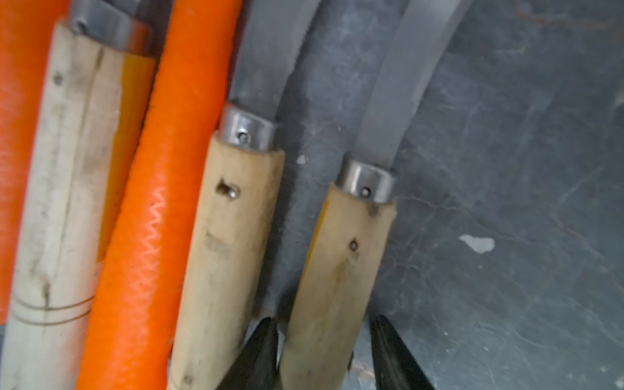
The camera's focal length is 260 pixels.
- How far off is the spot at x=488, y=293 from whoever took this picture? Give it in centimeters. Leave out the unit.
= 8.8
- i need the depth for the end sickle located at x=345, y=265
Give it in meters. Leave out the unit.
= 0.068
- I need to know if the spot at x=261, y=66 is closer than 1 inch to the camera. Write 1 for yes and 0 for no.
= 0
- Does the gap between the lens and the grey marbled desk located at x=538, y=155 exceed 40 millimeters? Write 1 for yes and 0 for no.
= 1
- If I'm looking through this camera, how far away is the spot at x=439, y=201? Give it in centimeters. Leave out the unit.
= 8.1
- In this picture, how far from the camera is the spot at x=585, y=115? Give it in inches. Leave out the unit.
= 2.7
